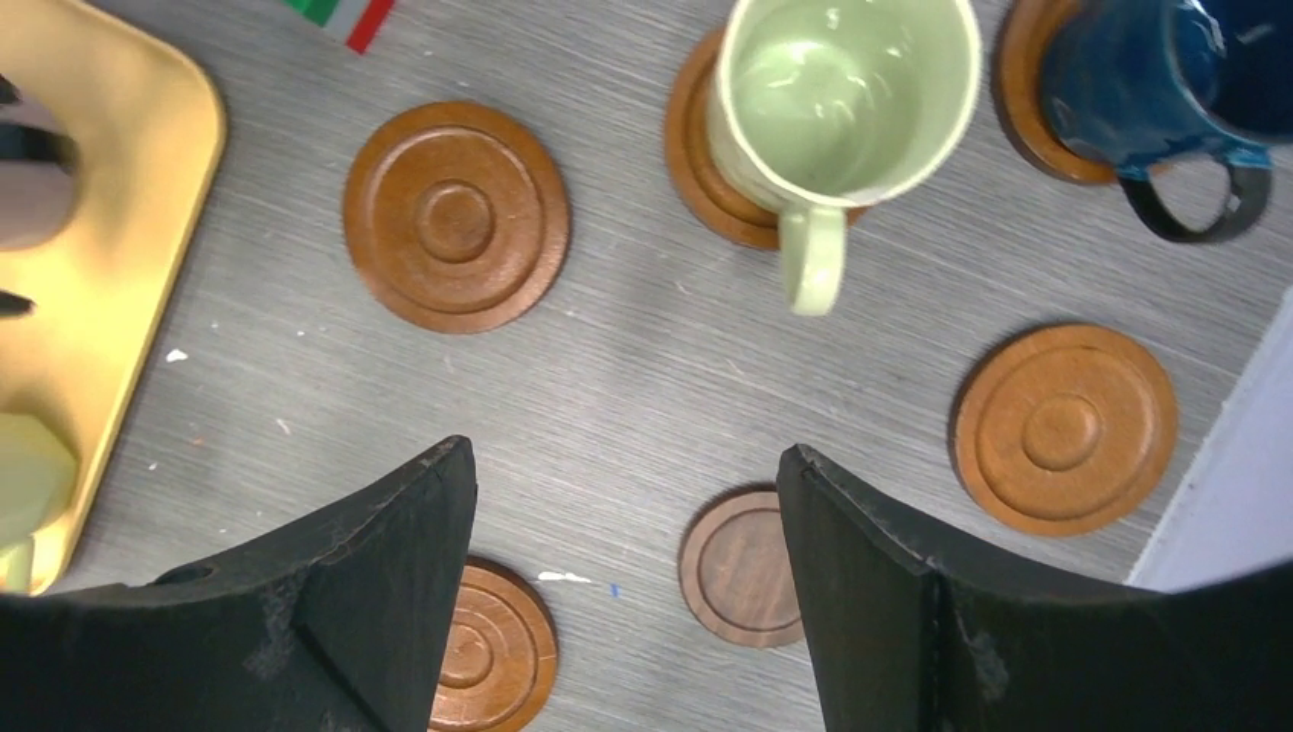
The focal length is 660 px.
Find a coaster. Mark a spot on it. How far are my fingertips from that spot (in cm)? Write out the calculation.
Where the fingertips would meet: at (625, 454), depth ≈ 14.9 cm
Coaster: at (455, 214), depth ≈ 31.9 cm
Forward = object depth - fingertip depth = 31.9 - 14.9 = 17.0 cm
Right of the fingertips ≈ -8.6 cm
Down from the fingertips ≈ -9.5 cm
Total distance = √(forward² + right² + down²) = √(17.0² + (-8.6)² + (-9.5)²) = 21.3 cm
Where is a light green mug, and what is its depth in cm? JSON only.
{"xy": [847, 75], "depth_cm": 29.8}
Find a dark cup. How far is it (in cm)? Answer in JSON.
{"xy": [1165, 69], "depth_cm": 22.4}
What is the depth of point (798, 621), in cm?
35.3
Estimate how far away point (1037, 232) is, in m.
0.322
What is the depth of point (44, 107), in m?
0.316
